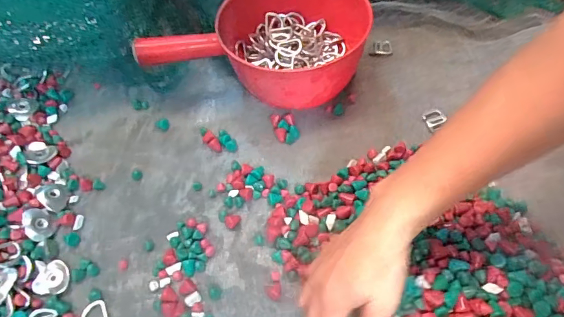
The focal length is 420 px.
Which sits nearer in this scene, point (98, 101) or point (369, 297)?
point (369, 297)

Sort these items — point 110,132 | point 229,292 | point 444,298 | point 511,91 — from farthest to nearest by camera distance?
point 110,132 > point 229,292 > point 444,298 > point 511,91

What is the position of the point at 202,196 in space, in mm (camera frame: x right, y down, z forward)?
(-91, 43, 483)

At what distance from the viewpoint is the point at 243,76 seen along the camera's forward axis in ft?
1.678

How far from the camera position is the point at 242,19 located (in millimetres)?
583

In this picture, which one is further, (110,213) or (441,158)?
(110,213)

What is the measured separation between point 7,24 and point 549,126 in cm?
58.7

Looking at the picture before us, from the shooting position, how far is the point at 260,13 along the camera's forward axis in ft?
1.917

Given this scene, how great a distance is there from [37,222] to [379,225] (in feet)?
1.193

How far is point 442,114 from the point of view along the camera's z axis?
520mm

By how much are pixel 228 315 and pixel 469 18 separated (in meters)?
0.493

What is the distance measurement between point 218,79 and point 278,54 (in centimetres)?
8.8

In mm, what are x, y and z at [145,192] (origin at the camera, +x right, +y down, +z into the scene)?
(-157, 39, 489)

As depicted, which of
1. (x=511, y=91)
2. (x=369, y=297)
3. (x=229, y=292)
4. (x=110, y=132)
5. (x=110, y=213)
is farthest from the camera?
(x=110, y=132)

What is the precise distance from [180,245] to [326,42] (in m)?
0.336

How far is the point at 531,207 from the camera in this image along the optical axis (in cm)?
44.3

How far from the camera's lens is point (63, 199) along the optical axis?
0.477 m

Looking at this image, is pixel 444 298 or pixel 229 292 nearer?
pixel 444 298

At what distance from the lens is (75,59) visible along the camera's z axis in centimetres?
59.1

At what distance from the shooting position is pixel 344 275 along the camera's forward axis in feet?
1.062

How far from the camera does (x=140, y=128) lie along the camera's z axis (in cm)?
53.6

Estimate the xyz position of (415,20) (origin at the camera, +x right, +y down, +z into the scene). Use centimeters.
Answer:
(19.2, -19.8, 60.7)

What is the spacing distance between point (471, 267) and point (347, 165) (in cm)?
17.5
